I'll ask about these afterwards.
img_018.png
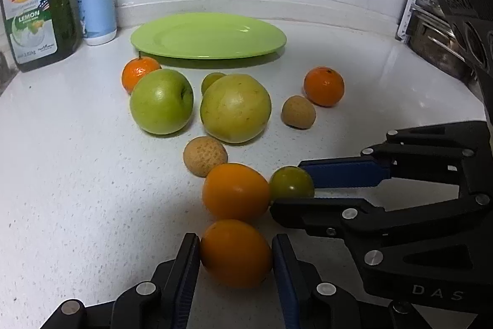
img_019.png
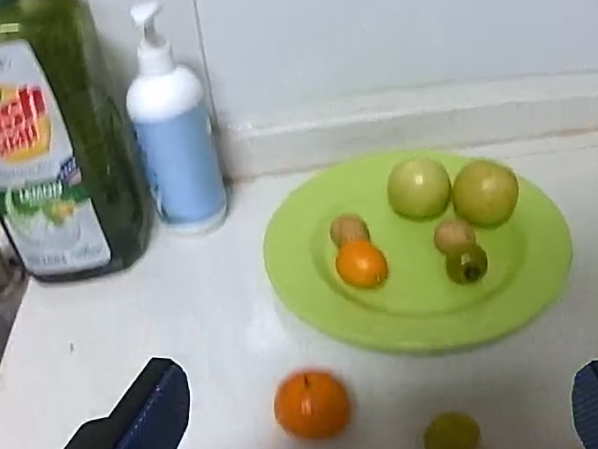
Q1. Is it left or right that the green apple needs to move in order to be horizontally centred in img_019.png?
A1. Left

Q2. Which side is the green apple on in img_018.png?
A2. Left

